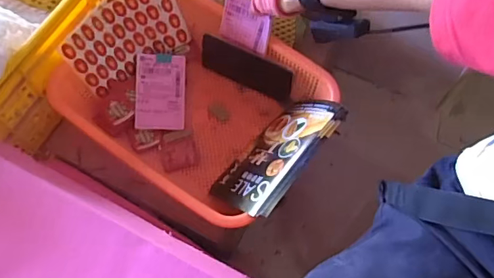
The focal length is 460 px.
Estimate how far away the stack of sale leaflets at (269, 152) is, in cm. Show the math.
Edges: (319, 101), (233, 209)
Physical span ≈ 20.2 cm
Span in the image = √((319 − 233)² + (209 − 101)²) = 138 px
Distance = focal length × physical span ÷ span in the image = 460 × 20.2 ÷ 138 = 67.3 cm
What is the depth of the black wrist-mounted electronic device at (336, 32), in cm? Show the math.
Edges: (310, 32), (369, 29)
Physical span ≈ 7.1 cm
Span in the image = √((369 − 310)² + (32 − 29)²) = 59 px
Distance = focal length × physical span ÷ span in the image = 460 × 7.1 ÷ 59 = 55.4 cm
